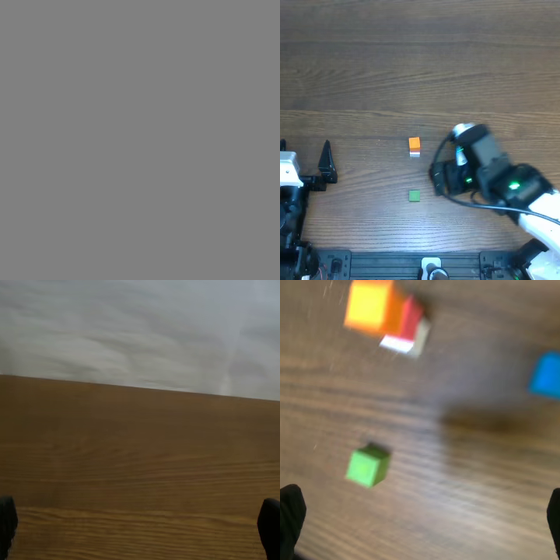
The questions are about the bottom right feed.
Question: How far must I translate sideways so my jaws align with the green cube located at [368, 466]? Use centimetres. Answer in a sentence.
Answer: The side-to-side move that centers the gripper on the green cube located at [368, 466] is 6.0 centimetres to the left.

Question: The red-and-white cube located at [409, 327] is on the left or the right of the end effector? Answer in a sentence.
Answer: With respect to the fingers, the red-and-white cube located at [409, 327] is located on the left.

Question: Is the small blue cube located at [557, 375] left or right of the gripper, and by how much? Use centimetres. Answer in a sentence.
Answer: To line the gripper up with the small blue cube located at [557, 375], it needs to move 8.5 centimetres to the right.

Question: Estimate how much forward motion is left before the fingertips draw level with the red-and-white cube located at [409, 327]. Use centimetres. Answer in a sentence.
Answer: The gripper's remaining advance to be level with the red-and-white cube located at [409, 327] is 14.5 centimetres.

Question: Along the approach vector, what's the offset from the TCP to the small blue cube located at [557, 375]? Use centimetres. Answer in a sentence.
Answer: Projected onto the approach axis, the distance from the fingertips to the small blue cube located at [557, 375] comes to 10.7 centimetres.

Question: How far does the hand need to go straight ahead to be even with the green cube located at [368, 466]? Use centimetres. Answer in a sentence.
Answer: The remaining forward travel before the fingers are even with the green cube located at [368, 466] is 10.2 centimetres.

